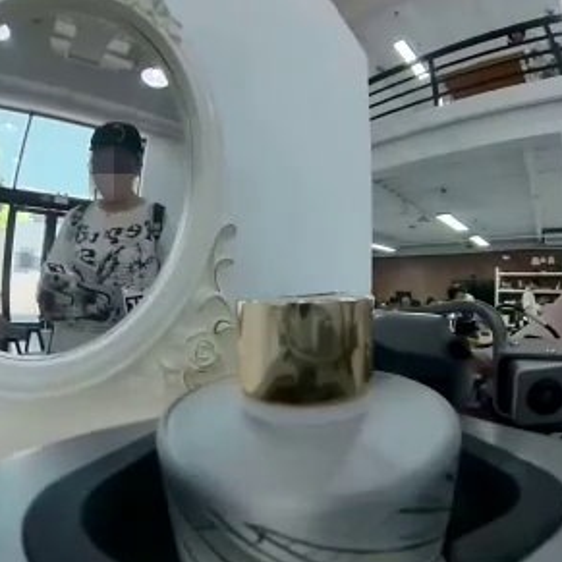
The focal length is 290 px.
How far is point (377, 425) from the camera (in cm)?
7.6
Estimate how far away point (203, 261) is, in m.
0.471
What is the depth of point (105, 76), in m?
0.384
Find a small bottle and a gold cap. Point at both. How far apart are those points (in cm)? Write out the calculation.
Small bottle: at (313, 456), depth ≈ 6.7 cm
Gold cap: at (304, 346), depth ≈ 7.9 cm
Offset across the image ≈ 2.7 cm
Depth offset = 7.9 − 6.7 = 1.2 cm
Distance = √(offset across the image² + depth offset²) = √(2.7² + 1.2²) = 3.0 cm
